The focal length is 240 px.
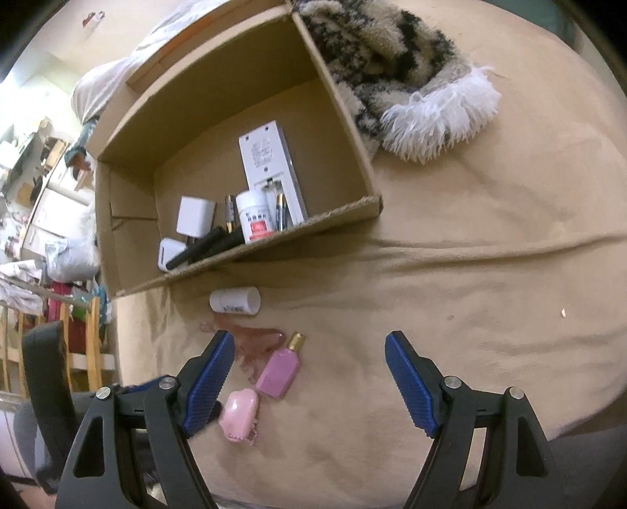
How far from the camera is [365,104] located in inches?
8.12

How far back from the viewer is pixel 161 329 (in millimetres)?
268

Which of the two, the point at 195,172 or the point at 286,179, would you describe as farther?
the point at 195,172

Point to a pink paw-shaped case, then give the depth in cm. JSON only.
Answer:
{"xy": [239, 415], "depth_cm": 18.2}

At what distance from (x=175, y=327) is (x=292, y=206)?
20.5 cm

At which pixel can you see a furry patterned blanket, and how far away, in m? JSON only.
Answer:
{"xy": [412, 78], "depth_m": 0.185}

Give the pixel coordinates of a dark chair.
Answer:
(42, 371)

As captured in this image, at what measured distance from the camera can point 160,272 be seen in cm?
27.9

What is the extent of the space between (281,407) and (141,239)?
0.263 meters

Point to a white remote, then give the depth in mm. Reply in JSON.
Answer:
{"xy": [270, 168], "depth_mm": 211}

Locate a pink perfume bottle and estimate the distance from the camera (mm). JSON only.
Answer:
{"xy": [280, 370], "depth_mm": 191}

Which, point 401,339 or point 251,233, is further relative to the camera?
point 251,233

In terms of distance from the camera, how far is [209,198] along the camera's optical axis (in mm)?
258

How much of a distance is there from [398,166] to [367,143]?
0.037 meters

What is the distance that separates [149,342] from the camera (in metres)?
0.274

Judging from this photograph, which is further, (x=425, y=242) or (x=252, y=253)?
(x=252, y=253)

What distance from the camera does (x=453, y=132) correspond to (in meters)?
0.154

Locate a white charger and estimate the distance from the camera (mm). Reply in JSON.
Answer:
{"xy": [194, 216], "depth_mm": 237}

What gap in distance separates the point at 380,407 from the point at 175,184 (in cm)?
34.6

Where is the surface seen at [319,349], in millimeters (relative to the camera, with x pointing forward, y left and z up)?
(194, -6, -65)

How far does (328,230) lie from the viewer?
0.218 metres

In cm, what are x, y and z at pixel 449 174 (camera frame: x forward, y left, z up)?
(18.8, -12.9, 9.2)

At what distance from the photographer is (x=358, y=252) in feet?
0.665
